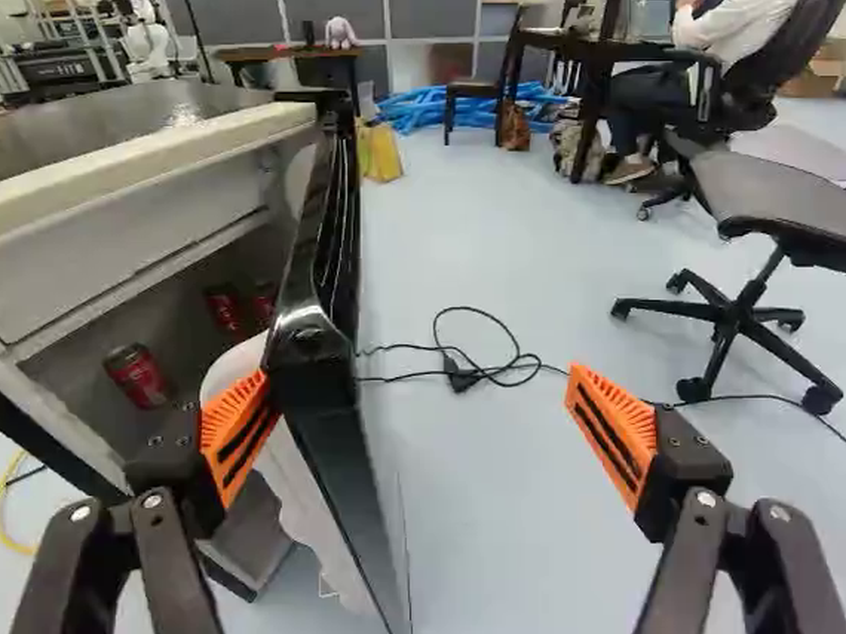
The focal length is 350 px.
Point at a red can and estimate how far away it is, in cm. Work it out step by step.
Pixel: (131, 364)
Edge pixels: (119, 348), (158, 407)
Span in pixels = sqrt((158 - 119)**2 + (407 - 348)**2) = 71 px
True span ~ 11.1 cm
Depth = focal length * true span / span in pixels = 350 * 11.1 / 71 = 54.7 cm
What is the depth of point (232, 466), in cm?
12.9
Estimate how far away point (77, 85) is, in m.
4.18
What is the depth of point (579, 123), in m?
2.25
